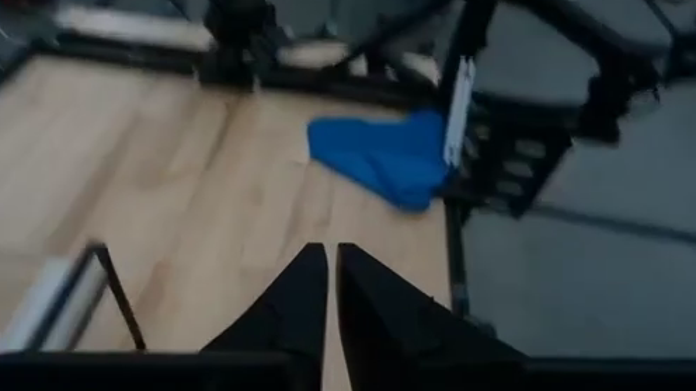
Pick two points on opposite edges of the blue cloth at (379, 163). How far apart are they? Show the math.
Real span ≈ 16.6 cm
Edges: (331, 167), (443, 159)
Span in the image = √((443 - 331)² + (167 - 159)²) = 112 px
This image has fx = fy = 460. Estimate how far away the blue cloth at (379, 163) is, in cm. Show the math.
Depth = focal length × real span / span in the image = 460 × 16.6 / 112 = 68.2 cm
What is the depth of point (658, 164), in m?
2.191
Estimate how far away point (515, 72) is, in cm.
224.8
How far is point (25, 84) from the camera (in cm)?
73.1
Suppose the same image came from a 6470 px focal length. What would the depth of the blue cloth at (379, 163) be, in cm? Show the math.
Depth = focal length × real span / span in the image = 6470 × 16.6 / 112 = 958.9 cm
